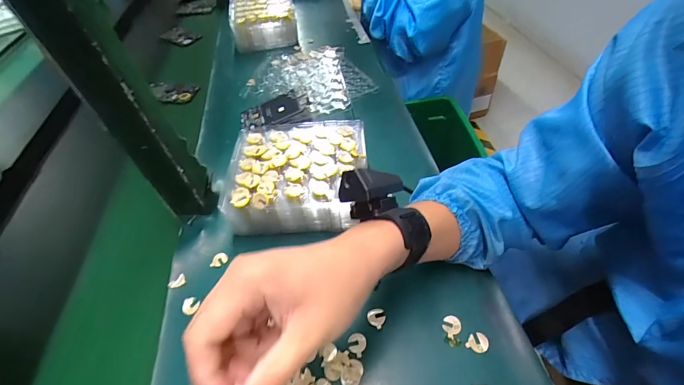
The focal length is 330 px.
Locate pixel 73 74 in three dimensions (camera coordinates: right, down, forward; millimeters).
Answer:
(-229, -101, 279)

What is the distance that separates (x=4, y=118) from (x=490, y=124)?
69.69 inches

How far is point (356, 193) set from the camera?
0.923 ft

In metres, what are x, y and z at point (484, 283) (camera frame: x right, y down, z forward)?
(0.150, 0.096, 0.346)

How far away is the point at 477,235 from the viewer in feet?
1.065

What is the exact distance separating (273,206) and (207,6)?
864 millimetres

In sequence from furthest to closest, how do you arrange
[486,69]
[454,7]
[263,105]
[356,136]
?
[486,69] → [454,7] → [263,105] → [356,136]

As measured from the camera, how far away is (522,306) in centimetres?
49.9

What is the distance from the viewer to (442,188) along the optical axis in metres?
0.329

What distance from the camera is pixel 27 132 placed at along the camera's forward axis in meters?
0.766

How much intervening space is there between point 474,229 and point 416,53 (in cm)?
53.3

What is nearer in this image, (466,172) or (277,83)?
(466,172)

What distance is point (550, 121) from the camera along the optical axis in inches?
12.43

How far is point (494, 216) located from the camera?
1.043 feet

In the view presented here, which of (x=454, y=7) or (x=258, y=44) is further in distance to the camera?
(x=258, y=44)

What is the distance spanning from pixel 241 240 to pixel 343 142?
18.0 cm

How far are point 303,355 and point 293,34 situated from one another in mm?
712

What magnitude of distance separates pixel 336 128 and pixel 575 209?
0.941 ft

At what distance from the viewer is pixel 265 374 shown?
0.196 metres

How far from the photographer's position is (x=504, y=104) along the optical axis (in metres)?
1.628

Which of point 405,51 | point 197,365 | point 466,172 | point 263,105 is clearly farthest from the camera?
point 405,51

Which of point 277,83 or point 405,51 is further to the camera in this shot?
point 405,51

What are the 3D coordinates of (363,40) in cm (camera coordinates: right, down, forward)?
(5.0, -34.8, 74.7)
